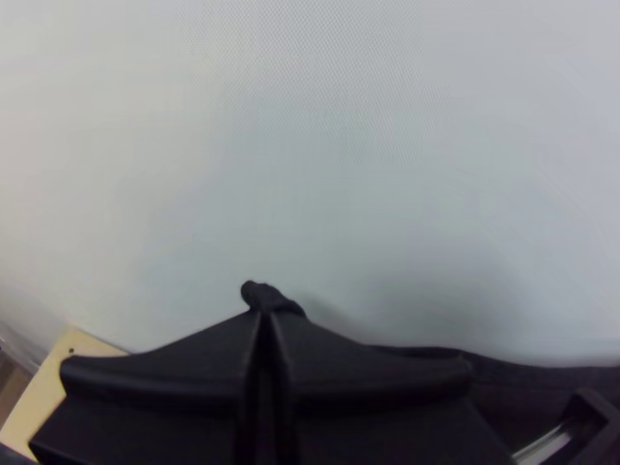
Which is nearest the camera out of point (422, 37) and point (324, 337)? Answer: Point (324, 337).
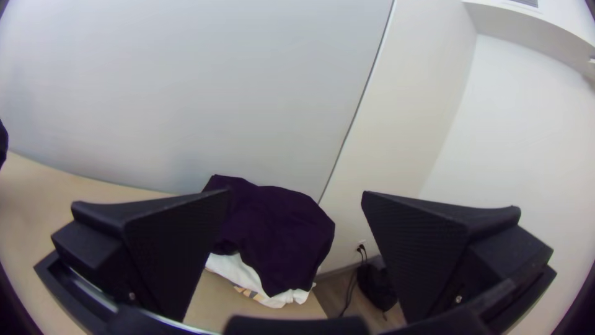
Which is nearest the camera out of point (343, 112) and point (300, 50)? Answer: Point (300, 50).
